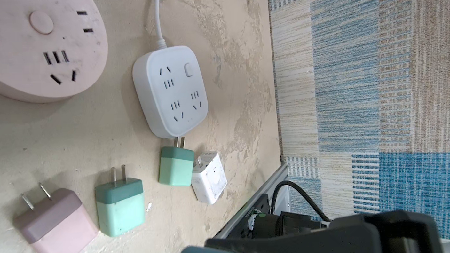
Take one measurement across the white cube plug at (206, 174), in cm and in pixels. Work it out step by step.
True span ≈ 7.2 cm
Opposite edges: (201, 154), (214, 202)
Span in pixels = √((214 - 201)² + (202 - 154)²) = 50 px
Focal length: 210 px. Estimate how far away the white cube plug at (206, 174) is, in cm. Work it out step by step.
Distance from the camera = focal length × true span / span in pixels = 210 × 7.2 / 50 = 30.2 cm
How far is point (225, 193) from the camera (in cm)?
41.0
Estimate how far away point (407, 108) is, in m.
0.522
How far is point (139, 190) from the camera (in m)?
0.224
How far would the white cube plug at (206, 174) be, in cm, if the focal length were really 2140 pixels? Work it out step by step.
Distance from the camera = focal length × true span / span in pixels = 2140 × 7.2 / 50 = 308.2 cm
